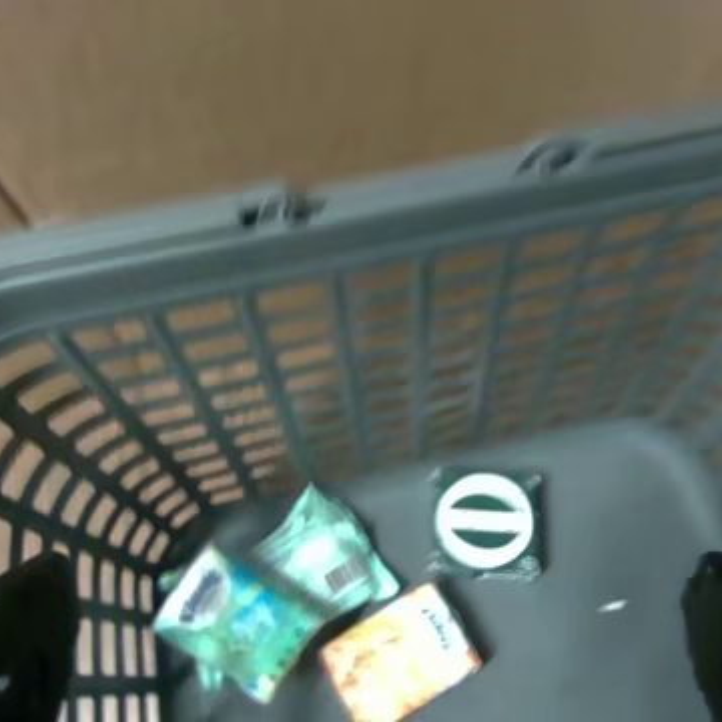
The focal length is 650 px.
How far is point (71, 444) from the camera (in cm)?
29.9
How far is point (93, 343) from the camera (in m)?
0.26
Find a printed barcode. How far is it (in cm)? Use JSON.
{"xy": [351, 570], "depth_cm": 38.5}
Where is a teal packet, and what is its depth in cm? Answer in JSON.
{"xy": [231, 620], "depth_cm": 34.2}
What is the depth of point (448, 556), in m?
0.39
